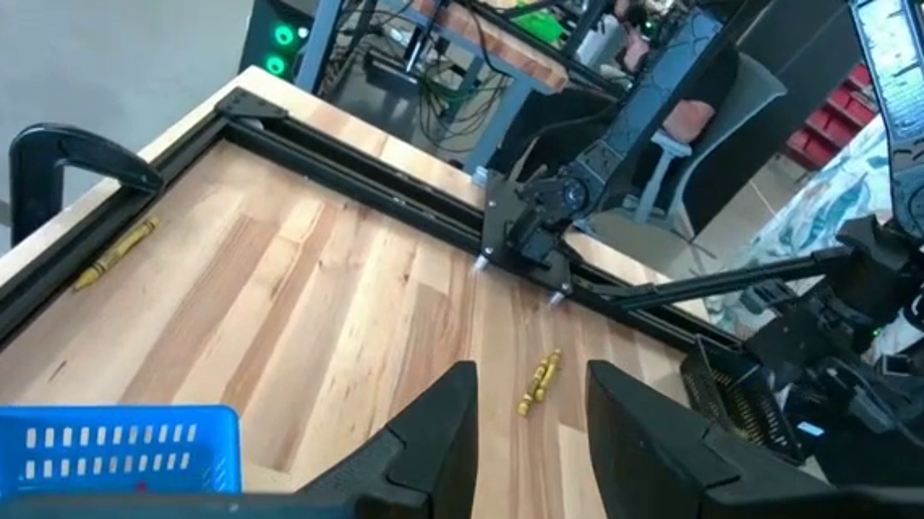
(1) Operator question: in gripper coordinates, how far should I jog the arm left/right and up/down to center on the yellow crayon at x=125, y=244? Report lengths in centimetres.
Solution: left: 29.0; down: 4.3
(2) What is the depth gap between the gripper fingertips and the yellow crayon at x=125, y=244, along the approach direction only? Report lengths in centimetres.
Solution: 29.2
